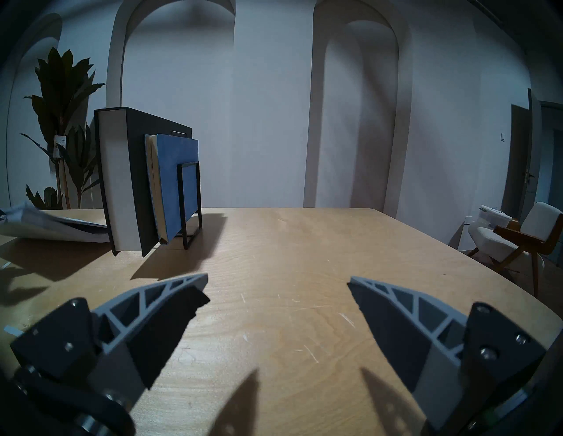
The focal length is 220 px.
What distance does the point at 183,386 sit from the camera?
139mm

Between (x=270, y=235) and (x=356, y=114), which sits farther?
(x=356, y=114)

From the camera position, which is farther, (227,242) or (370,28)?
(370,28)

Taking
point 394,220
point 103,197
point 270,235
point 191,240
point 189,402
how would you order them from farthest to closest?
1. point 394,220
2. point 270,235
3. point 191,240
4. point 103,197
5. point 189,402

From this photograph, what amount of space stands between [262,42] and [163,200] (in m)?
1.388

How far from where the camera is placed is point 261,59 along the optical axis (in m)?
1.208

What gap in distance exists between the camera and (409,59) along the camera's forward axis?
1.365 metres

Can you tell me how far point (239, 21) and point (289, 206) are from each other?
1227mm

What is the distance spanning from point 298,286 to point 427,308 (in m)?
0.210

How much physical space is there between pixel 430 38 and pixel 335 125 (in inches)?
42.01

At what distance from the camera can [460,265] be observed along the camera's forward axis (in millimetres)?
328

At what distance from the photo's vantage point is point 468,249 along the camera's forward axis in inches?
79.48

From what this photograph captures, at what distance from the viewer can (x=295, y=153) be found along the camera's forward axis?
140.5cm

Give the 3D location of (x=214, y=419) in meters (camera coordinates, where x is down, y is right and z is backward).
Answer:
(0.133, -0.042, -0.118)

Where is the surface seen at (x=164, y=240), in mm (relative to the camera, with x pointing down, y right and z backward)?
(31, -158, -285)

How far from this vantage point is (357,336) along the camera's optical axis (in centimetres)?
19.4

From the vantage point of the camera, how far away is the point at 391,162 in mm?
1699
